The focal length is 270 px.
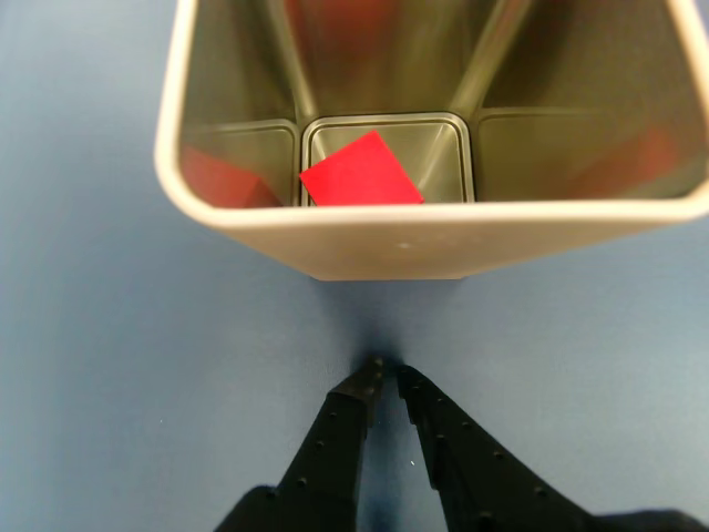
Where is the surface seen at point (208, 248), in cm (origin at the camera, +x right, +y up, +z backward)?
(-8.7, 1.1, -17.2)

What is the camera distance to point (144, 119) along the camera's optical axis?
0.182m

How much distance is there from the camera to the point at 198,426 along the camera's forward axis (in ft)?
0.558

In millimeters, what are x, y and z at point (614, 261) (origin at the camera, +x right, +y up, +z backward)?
(163, 3, -165)

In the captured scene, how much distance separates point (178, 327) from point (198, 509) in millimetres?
115

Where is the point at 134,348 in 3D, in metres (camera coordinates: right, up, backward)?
(-0.135, -0.053, -0.173)

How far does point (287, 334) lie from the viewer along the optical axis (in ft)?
0.557

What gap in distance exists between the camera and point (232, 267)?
0.171 metres

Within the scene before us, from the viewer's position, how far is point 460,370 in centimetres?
16.7

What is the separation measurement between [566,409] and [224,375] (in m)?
0.211

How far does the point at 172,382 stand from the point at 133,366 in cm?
2.8

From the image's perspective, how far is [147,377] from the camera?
0.172 m

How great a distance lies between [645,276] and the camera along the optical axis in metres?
0.164

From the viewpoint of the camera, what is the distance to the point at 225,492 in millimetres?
170

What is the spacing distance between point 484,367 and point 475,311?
0.112ft

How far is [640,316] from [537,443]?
0.328 ft

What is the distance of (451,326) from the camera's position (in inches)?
6.59

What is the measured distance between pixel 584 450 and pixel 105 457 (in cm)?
30.0
